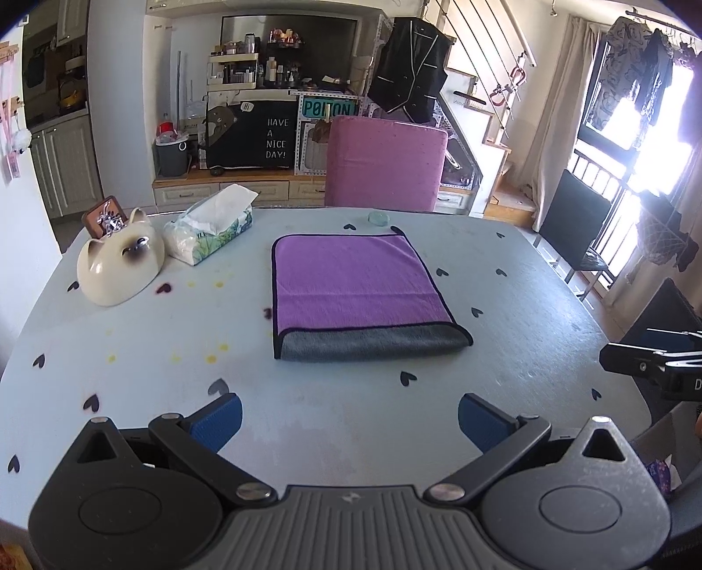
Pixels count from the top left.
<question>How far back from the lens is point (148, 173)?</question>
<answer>1773 millimeters.</answer>
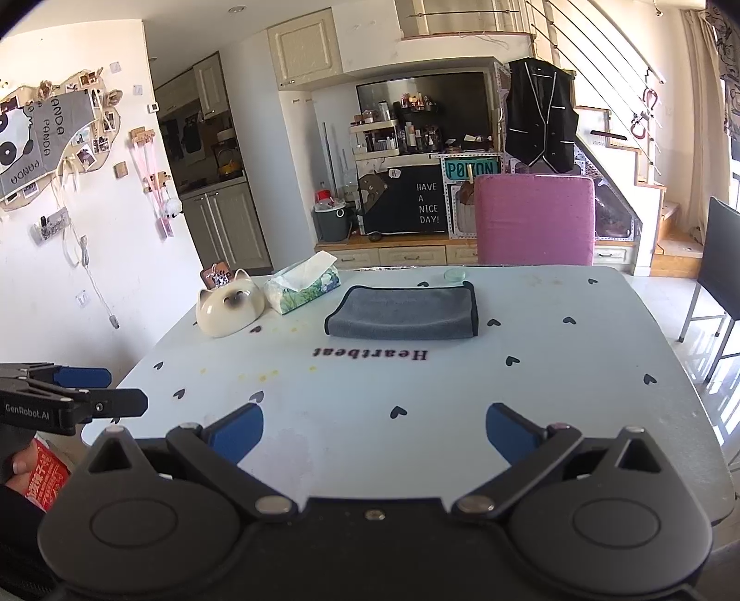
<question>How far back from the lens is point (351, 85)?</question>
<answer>2185 millimeters.</answer>
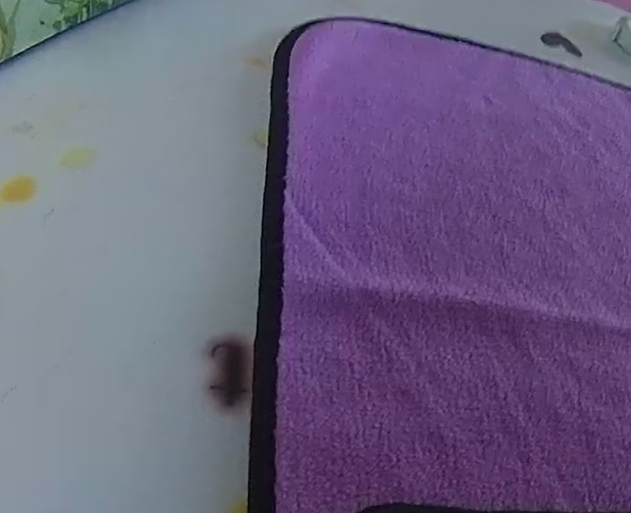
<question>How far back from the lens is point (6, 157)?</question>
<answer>246 millimeters.</answer>
